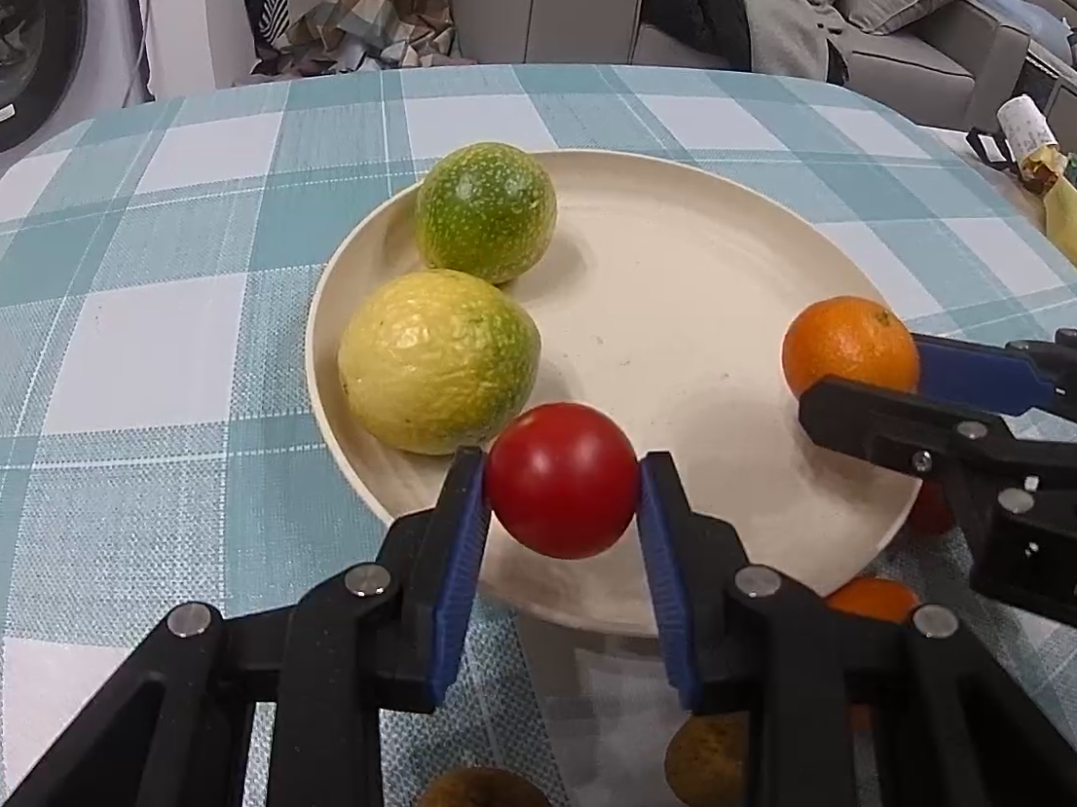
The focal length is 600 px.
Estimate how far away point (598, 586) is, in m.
0.131
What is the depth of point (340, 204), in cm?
24.2
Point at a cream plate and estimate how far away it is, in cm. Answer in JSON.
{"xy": [663, 296], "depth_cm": 21.4}
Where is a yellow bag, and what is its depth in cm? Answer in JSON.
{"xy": [1068, 226], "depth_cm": 44.3}
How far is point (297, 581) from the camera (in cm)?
12.7
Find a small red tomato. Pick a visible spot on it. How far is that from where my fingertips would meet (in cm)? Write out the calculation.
Where the fingertips would meet: pixel (558, 470), depth ≈ 13.1 cm
Small red tomato: pixel (560, 481), depth ≈ 10.5 cm
Ahead = object depth − fingertip depth = 10.5 − 13.1 = -2.6 cm
Right of the fingertips ≈ 0.0 cm
Down from the fingertips ≈ -0.5 cm
Total distance = √(ahead² + right² + down²) = √((-2.6)² + 0.0² + (-0.5)²) = 2.6 cm
